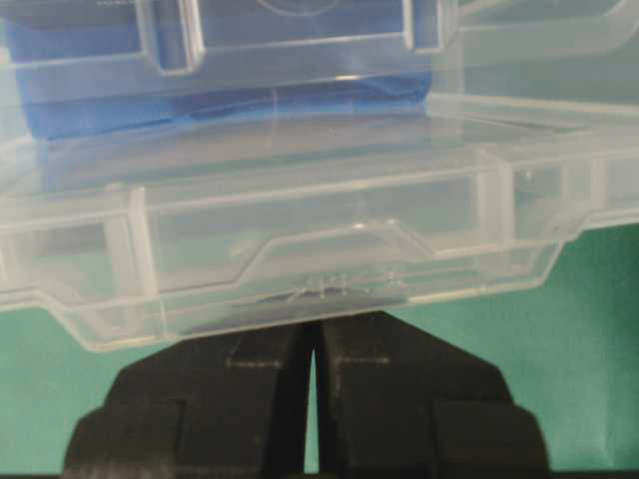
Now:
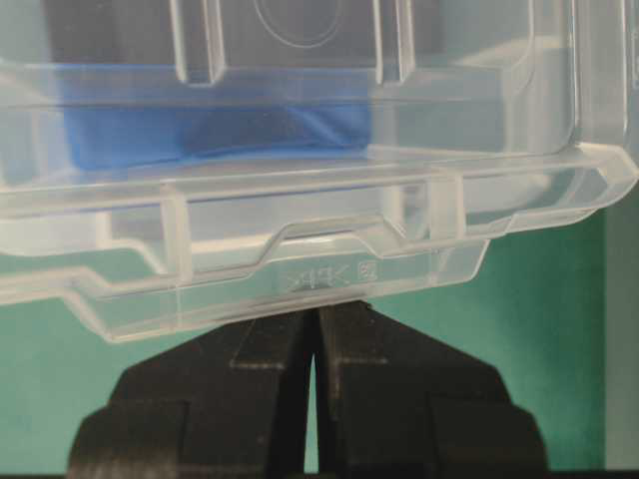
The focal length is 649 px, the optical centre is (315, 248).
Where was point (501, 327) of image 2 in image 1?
[586, 315]
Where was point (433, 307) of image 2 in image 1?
[500, 294]
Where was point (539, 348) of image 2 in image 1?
[633, 339]
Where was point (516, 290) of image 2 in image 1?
[606, 269]
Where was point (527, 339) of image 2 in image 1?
[618, 329]
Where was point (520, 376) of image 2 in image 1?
[609, 374]
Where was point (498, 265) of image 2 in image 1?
[583, 239]
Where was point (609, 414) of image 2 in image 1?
out of view
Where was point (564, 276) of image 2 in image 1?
out of view
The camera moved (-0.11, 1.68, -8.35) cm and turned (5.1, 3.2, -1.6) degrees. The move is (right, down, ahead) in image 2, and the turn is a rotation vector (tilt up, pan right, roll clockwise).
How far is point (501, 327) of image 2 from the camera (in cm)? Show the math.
Same point in image 1: (586, 315)
Lens distortion: small
Without the rotation = (586, 315) rotated by (-5.1, -3.2, 1.6) degrees = (545, 379)
Parallax in y = 379 - 327 = 52 px
Pixels from centre = 379 - 248 = 131 px
Depth = (focal length * move down - pixels from centre * move ahead) / parallax = (649 * 1.68 - 131 * (-8.35)) / 52 = (1090.32 - (-1093.85)) / 52 = 2184.17 / 52 = 42.0 cm
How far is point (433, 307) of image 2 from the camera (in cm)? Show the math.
Same point in image 1: (500, 294)
Lens distortion: small
Without the rotation = (500, 294) rotated by (-5.1, -3.2, 1.6) degrees = (461, 356)
Parallax in y = 356 - 307 = 49 px
Pixels from centre = 356 - 248 = 108 px
Depth = (focal length * move down - pixels from centre * move ahead) / parallax = (649 * 1.68 - 108 * (-8.35)) / 49 = (1090.32 - (-901.8)) / 49 = 1992.12 / 49 = 40.7 cm
